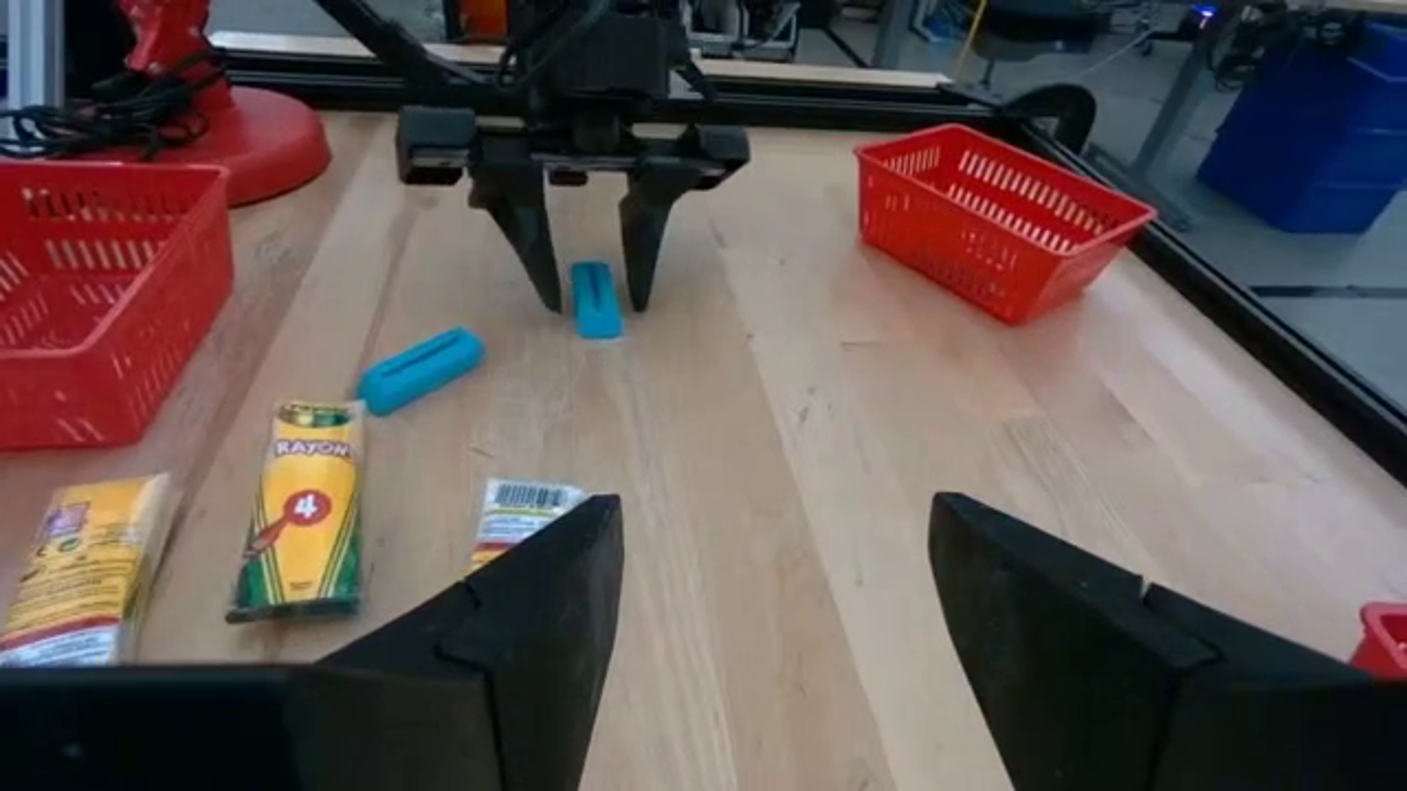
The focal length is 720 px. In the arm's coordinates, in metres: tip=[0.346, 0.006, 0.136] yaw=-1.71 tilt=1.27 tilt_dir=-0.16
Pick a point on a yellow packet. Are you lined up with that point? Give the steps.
Yellow packet: at (75, 611)
Spot straight below the gripper: below the picture
Offset right in the picture ≈ -0.190 m
Offset up in the picture ≈ 0.052 m
Picture right, in the arm's axes = (cos(yaw), sin(yaw)) = (cos(-1.71), sin(-1.71)) = (-0.139, -0.990)
Picture up, in the arm's axes = (-sin(yaw), cos(yaw)) = (0.990, -0.139)
Move = offset right · picture right + offset up · picture up = -0.190 · (-0.139, -0.990) + 0.052 · (0.990, -0.139) = (0.078, 0.181) m
New position = tip + move = (0.346, 0.006) + (0.078, 0.181) = (0.424, 0.187) m
Distance to move = √(0.078² + 0.181²) = 0.197 m
Lined up (within 0.02 m)? 0.197 ≥ 0.02, so no
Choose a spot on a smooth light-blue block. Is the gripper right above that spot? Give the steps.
Smooth light-blue block: at (594, 288)
Spot straight below the gripper: below the picture
Offset right in the picture ≈ -0.064 m
Offset up in the picture ≈ 0.266 m
Picture right, in the arm's axes = (cos(yaw), sin(yaw)) = (cos(-1.71), sin(-1.71)) = (-0.139, -0.990)
Picture up, in the arm's axes = (-sin(yaw), cos(yaw)) = (0.990, -0.139)
Move = offset right · picture right + offset up · picture up = -0.064 · (-0.139, -0.990) + 0.266 · (0.990, -0.139) = (0.272, 0.026) m
New position = tip + move = (0.346, 0.006) + (0.272, 0.026) = (0.618, 0.032) m
Distance to move = √(0.272² + 0.026²) = 0.273 m
Lined up (within 0.02 m)? 0.273 ≥ 0.02, so no
